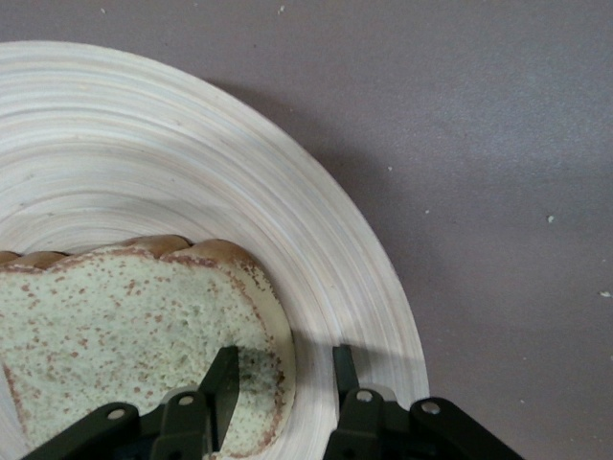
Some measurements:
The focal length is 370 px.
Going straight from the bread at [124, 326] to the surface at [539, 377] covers 8 inches.
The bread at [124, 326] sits 6 inches from the camera.
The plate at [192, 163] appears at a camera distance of 6 inches.
